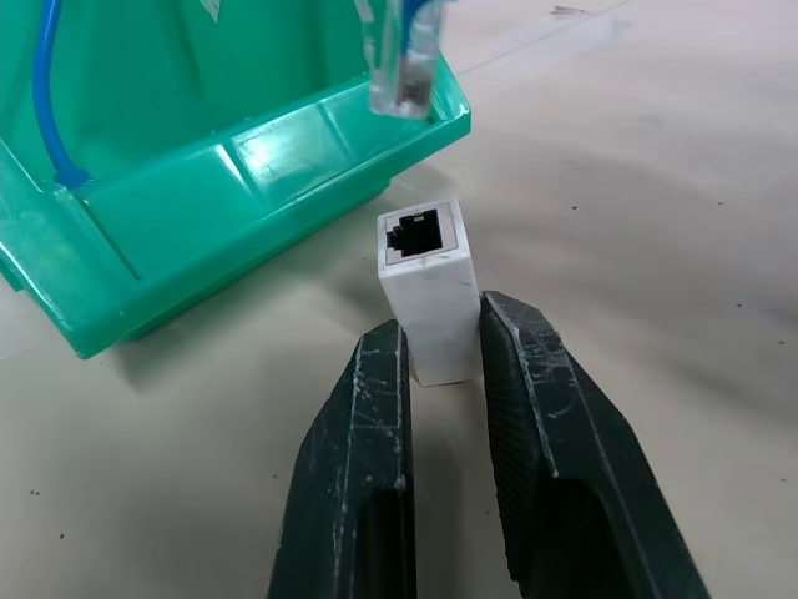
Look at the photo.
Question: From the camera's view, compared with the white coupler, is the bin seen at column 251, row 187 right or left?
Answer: left

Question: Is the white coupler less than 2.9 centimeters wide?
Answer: yes

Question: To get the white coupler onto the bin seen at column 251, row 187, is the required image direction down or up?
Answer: up

